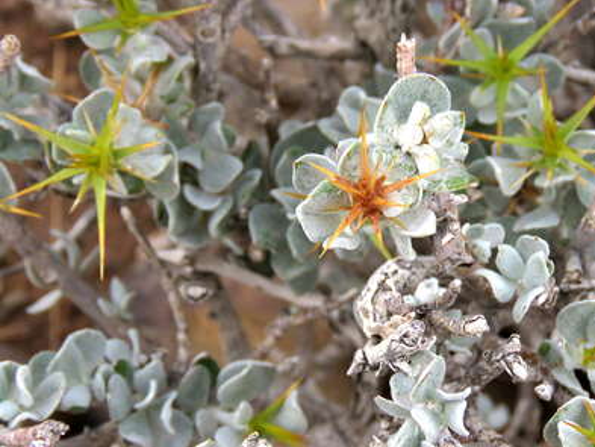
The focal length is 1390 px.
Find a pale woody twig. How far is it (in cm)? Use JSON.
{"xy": [167, 288], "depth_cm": 28.4}
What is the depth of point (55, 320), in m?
0.364
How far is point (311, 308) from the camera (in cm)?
27.5
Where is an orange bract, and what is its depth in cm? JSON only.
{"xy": [365, 193], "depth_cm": 21.6}
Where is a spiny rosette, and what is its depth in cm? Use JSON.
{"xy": [385, 171], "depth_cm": 22.0}
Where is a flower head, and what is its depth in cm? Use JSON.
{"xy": [359, 194], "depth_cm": 21.5}
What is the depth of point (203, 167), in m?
0.267
